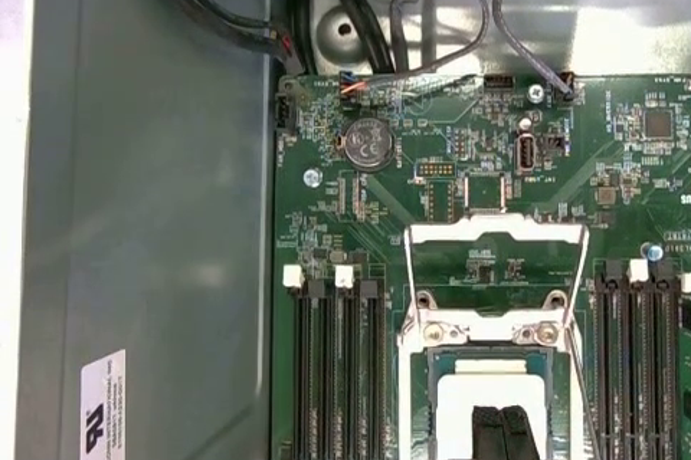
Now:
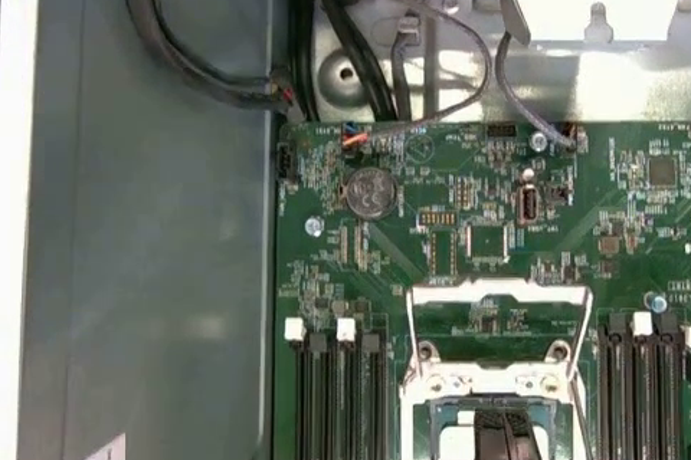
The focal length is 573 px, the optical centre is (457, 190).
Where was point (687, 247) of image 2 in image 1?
[683, 198]
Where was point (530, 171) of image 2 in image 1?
[527, 121]
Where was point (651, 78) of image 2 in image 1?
[647, 34]
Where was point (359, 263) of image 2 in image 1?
[357, 214]
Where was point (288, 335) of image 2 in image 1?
[287, 282]
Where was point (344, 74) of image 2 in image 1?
[343, 30]
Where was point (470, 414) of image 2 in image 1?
[467, 362]
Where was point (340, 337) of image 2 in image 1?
[338, 283]
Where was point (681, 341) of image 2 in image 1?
[677, 289]
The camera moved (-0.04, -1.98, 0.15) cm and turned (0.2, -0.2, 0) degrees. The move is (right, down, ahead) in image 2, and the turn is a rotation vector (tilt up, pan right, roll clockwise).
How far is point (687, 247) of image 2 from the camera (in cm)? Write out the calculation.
In image 1: (683, 198)
Lens distortion: small
Without the rotation = (683, 198) rotated by (-0.2, 0.2, 0) degrees = (685, 200)
Disparity in y = 200 - 247 = -47 px
Pixels from centre = 200 - 190 = 10 px
Depth = (focal length * move down - pixels from centre * move ahead) / disparity = (573 * (-1.98) - 10 * 0.15) / (-47) = (-1134.54 - 1.5) / (-47) = -1136.04 / (-47) = 24.2 cm
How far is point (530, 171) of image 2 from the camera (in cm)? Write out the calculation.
In image 1: (527, 121)
Lens distortion: small
Without the rotation = (527, 121) rotated by (-0.2, 0.2, 0) degrees = (529, 123)
Disparity in y = 123 - 171 = -48 px
Pixels from centre = 123 - 190 = -67 px
Depth = (focal length * move down - pixels from centre * move ahead) / disparity = (573 * (-1.98) - (-67) * 0.15) / (-48) = (-1134.54 - (-10.05)) / (-48) = -1124.49 / (-48) = 23.4 cm
